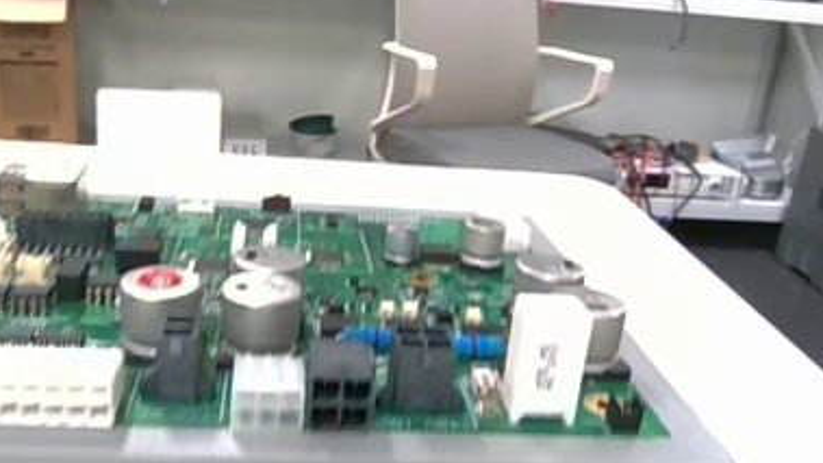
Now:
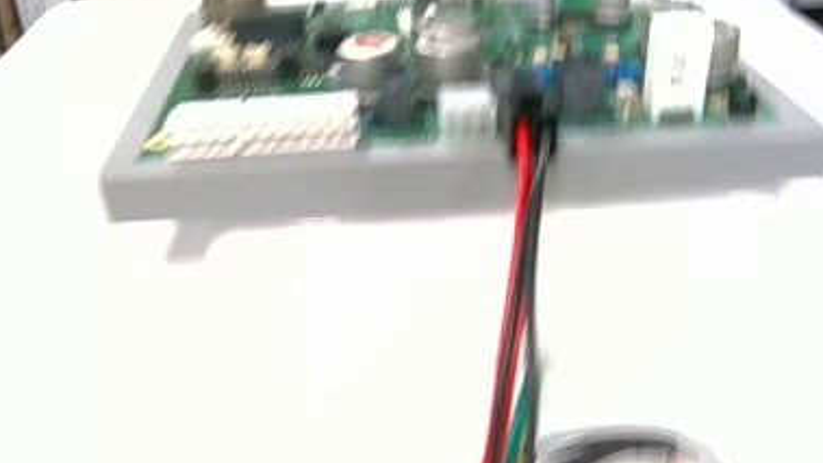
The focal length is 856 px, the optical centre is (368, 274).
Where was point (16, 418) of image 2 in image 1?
out of view
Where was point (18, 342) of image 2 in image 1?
out of view
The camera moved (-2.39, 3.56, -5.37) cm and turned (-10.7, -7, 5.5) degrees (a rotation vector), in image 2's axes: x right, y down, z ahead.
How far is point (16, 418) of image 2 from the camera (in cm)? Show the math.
Same point in image 1: out of view, so can't triangulate
Depth by eye ≈ 35.8 cm
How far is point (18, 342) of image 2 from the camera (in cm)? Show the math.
Same point in image 1: out of view, so can't triangulate
Depth by eye ≈ 40.5 cm
